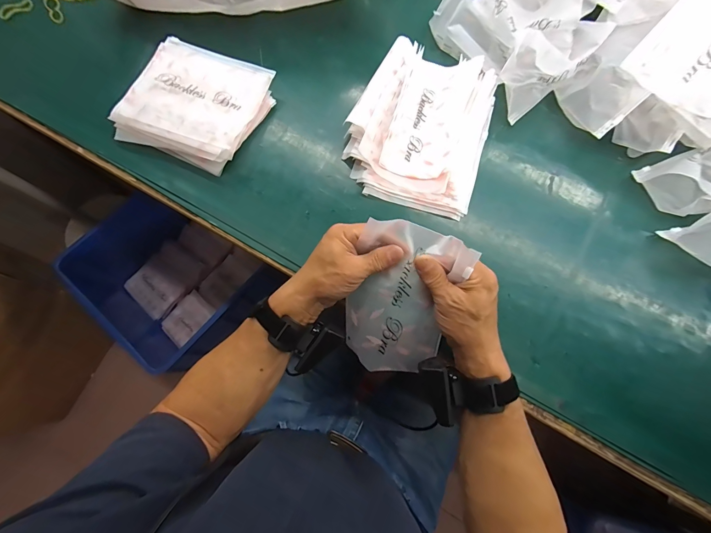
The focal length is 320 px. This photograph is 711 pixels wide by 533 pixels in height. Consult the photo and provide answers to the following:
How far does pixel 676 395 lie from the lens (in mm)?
396

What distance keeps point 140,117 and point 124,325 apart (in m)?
0.906

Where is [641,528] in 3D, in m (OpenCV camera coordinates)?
(0.837, 0.767, 0.950)

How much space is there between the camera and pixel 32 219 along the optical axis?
4.068 feet

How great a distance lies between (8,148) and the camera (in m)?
0.989

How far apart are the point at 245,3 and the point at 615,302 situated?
70.8 cm

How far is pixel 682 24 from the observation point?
396 millimetres

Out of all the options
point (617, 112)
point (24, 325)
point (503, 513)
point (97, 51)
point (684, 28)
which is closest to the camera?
point (503, 513)

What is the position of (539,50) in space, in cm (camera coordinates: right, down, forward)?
(25.1, -29.5, 44.2)

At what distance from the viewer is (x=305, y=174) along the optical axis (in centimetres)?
48.2

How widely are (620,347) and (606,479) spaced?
969mm

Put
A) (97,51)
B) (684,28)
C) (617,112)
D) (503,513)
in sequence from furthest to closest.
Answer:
(97,51)
(617,112)
(684,28)
(503,513)

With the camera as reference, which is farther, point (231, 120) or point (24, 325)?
point (24, 325)

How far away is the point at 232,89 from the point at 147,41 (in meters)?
0.287

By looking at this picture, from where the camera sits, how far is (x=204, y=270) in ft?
3.868

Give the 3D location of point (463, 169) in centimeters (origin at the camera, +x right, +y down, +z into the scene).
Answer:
(15.6, -14.0, 46.8)

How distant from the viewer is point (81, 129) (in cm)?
65.8

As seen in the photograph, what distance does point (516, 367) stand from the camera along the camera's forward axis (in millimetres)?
405

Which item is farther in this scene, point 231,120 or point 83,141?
point 83,141

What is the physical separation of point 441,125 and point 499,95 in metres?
0.113

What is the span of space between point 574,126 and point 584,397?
406 mm

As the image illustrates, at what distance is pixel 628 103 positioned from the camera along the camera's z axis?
46.0 cm

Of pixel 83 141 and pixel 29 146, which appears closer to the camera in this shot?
pixel 83 141
